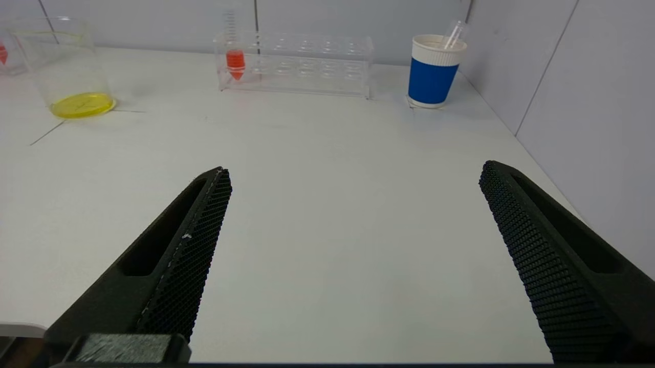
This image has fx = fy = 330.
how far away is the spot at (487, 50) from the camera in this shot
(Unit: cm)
54.5 centimeters

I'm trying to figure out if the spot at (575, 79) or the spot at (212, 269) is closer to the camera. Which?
The spot at (212, 269)

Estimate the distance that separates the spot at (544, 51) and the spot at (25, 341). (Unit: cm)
56.5 centimeters

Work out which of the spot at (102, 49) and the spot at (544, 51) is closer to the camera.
The spot at (544, 51)

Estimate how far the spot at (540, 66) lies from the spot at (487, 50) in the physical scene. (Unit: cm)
15.7 centimeters

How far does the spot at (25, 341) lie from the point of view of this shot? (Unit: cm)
21.8 centimeters

